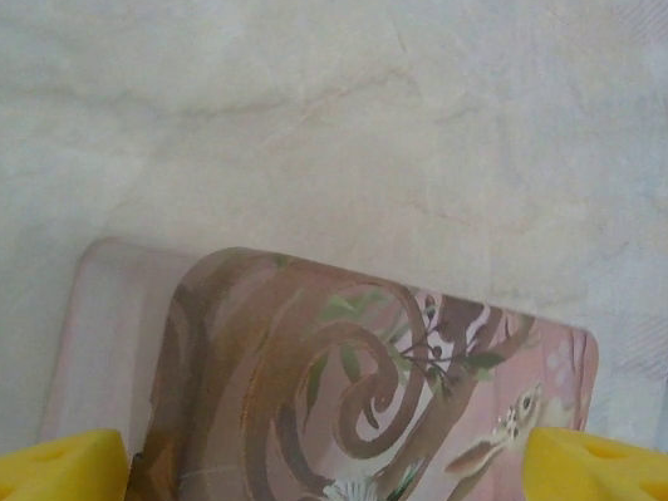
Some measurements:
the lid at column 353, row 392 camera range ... 10.4 cm
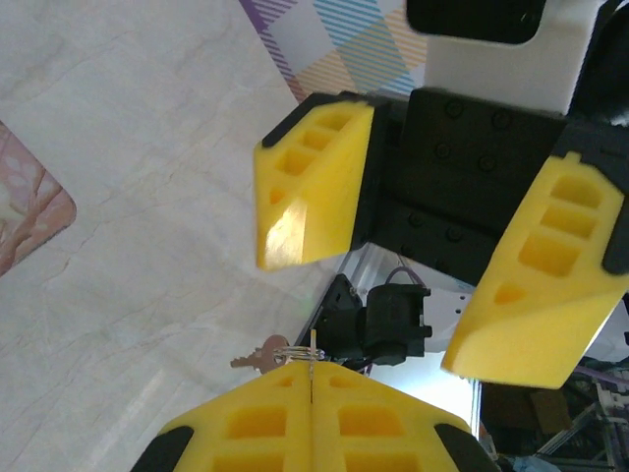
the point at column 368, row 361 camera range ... 46.4 cm
